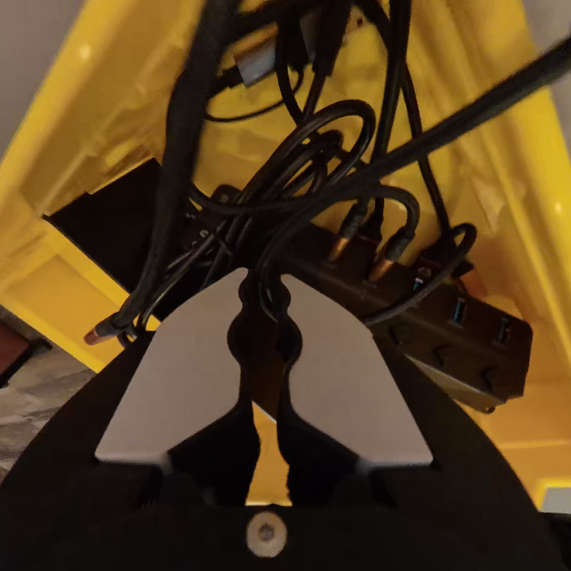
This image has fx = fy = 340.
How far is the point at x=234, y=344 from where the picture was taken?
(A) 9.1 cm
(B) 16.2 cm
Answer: (A) 9.1 cm
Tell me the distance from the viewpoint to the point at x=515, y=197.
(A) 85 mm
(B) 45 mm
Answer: (A) 85 mm
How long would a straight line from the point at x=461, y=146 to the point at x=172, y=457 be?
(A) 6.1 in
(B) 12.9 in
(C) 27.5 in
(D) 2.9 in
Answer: (A) 6.1 in
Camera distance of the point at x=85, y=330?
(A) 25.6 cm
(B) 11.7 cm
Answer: (A) 25.6 cm
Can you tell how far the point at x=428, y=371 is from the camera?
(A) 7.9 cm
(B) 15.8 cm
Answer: (B) 15.8 cm
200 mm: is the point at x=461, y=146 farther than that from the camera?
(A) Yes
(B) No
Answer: (B) No
